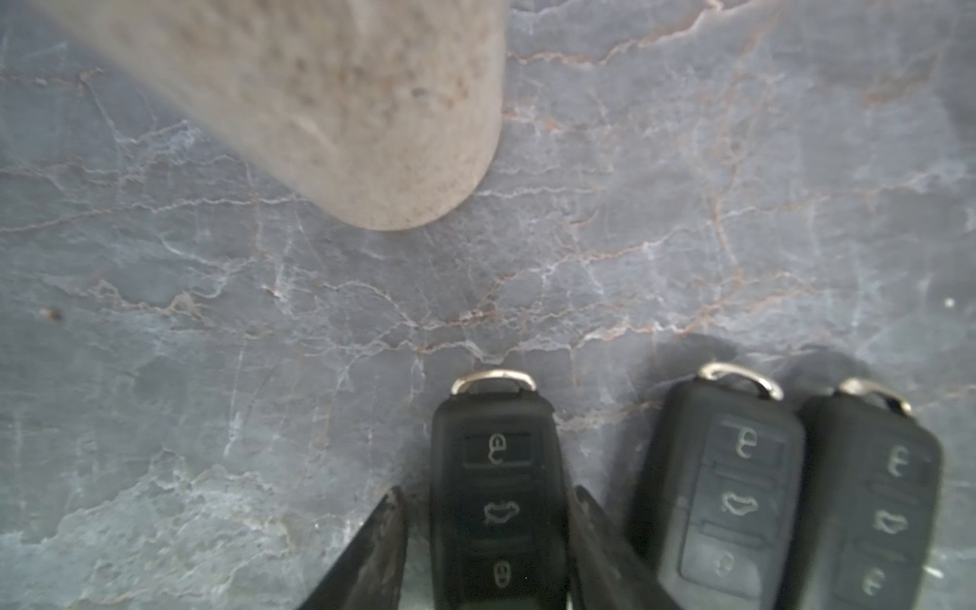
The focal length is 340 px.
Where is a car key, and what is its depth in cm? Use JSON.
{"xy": [496, 458], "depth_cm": 8.0}
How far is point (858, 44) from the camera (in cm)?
10.1
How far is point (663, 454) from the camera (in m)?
0.083
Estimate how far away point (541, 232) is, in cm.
9.9
